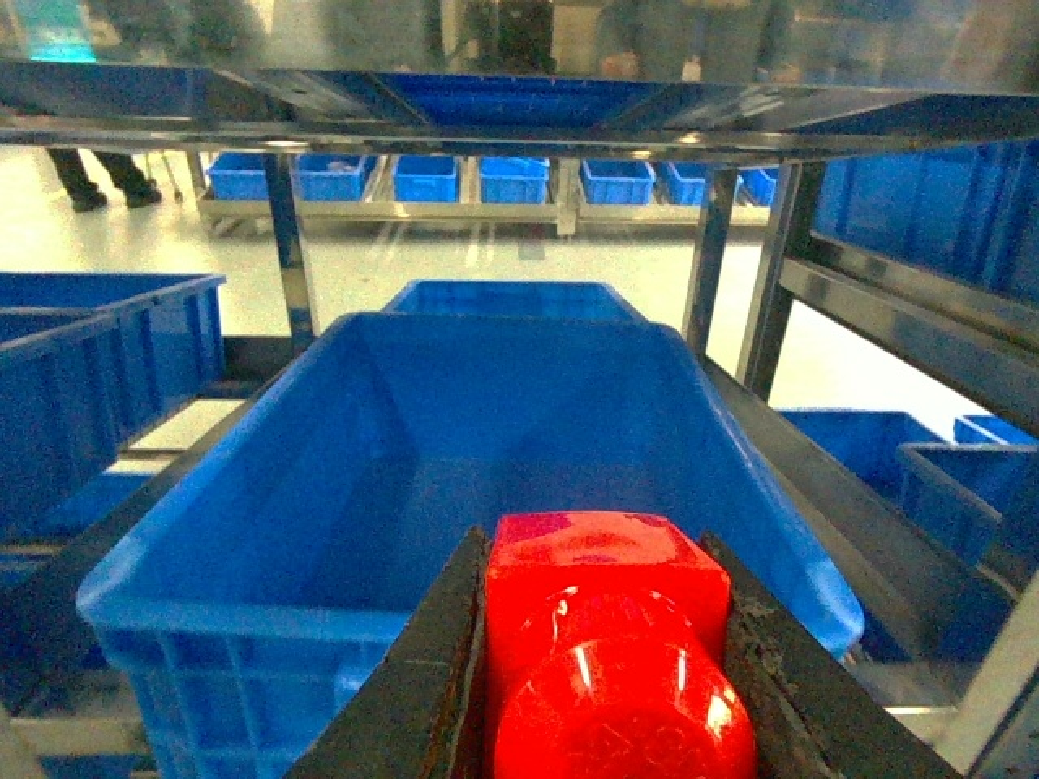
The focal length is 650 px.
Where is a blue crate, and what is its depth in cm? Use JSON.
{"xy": [434, 453], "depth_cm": 70.7}
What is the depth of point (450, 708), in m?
0.07
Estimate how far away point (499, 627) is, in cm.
7.8
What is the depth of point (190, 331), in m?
0.96
